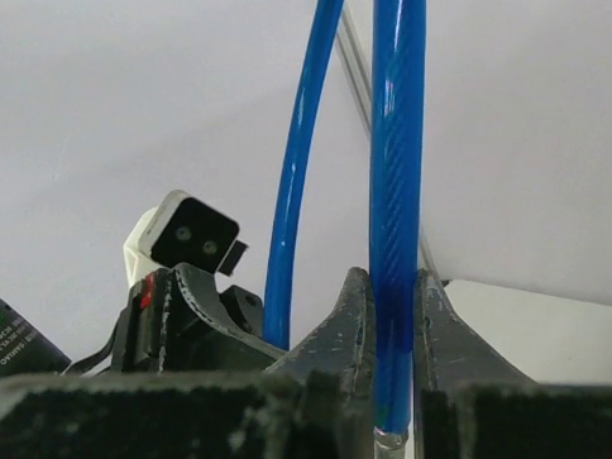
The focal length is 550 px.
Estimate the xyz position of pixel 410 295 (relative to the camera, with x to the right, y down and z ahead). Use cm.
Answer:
(2.5, 1.5, 12.6)

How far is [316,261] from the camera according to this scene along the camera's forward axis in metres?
0.956

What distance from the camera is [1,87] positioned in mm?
696

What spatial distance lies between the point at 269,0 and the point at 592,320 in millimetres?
699

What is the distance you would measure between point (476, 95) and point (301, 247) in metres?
0.380

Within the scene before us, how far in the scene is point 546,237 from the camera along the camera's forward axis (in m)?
0.808

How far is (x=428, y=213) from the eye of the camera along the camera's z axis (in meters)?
1.009

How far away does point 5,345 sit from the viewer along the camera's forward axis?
0.992 feet

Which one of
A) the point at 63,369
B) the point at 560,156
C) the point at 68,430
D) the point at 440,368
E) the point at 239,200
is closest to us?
the point at 68,430

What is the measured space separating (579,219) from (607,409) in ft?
2.659

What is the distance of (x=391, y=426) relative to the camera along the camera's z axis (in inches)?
4.95

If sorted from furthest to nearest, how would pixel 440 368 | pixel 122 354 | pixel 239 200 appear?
pixel 239 200, pixel 122 354, pixel 440 368

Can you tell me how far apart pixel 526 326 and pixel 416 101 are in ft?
2.576

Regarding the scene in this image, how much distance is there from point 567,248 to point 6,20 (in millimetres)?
800

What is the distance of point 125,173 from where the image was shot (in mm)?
778

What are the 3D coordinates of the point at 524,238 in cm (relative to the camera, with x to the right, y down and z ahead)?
(35.7, 1.5, 84.9)

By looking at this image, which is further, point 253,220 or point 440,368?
point 253,220

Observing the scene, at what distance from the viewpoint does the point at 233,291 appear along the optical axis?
303 mm

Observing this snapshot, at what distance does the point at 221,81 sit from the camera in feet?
2.745

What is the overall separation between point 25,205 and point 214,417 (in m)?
0.760

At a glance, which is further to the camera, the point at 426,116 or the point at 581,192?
the point at 426,116

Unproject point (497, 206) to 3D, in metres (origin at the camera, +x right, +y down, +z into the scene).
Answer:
(0.316, -0.038, 0.862)

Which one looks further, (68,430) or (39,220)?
(39,220)
